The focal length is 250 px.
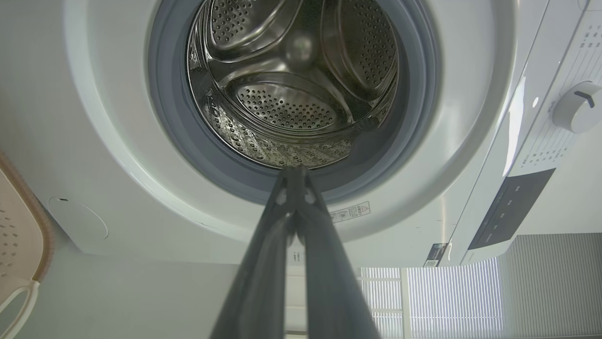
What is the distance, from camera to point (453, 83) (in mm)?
269

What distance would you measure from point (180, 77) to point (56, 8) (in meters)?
0.138

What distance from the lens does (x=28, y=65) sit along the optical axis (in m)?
0.263

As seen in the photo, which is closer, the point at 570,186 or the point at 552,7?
the point at 552,7

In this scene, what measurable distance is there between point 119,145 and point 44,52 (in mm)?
134

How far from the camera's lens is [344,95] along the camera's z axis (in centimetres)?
67.7

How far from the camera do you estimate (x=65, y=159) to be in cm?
34.2

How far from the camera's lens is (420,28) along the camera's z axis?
24.0 cm

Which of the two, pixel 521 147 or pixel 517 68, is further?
pixel 521 147

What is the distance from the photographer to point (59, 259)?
1.537 feet

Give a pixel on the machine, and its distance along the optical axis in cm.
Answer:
(107, 161), 33.8 cm

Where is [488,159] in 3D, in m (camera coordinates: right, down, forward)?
(0.239, -0.013, 0.307)

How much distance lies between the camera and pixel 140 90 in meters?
0.297

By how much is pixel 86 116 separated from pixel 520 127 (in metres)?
0.536

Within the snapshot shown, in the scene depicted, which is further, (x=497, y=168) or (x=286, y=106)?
(x=286, y=106)

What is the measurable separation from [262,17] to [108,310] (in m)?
0.812

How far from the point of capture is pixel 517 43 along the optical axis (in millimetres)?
229

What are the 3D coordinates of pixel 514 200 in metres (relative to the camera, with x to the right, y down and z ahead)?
(0.316, 0.046, 0.355)
